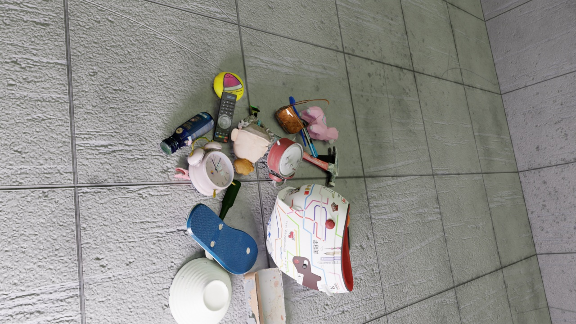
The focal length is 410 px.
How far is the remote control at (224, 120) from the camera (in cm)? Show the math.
Edges: (230, 93), (220, 142)
Actual span across the line of sight ≈ 14.2 cm
Span in the image = √((230 - 220)² + (142 - 93)²) = 50 px
Distance = focal length · actual span / span in the image = 410 · 14.2 / 50 = 116.4 cm
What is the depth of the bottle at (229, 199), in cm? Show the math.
Edges: (236, 180), (220, 219)
Actual span across the line of sight ≈ 11.5 cm
Span in the image = √((236 - 220)² + (219 - 180)²) = 42 px
Distance = focal length · actual span / span in the image = 410 · 11.5 / 42 = 112.3 cm
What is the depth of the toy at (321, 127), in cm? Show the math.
Edges: (305, 109), (331, 143)
Actual span across the line of sight ≈ 14.9 cm
Span in the image = √((331 - 305)² + (143 - 109)²) = 43 px
Distance = focal length · actual span / span in the image = 410 · 14.9 / 43 = 142.1 cm
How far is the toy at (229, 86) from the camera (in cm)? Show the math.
Edges: (213, 86), (243, 86)
Actual span across the line of sight ≈ 8.9 cm
Span in the image = 243 - 213 = 30 px
Distance = focal length · actual span / span in the image = 410 · 8.9 / 30 = 121.6 cm
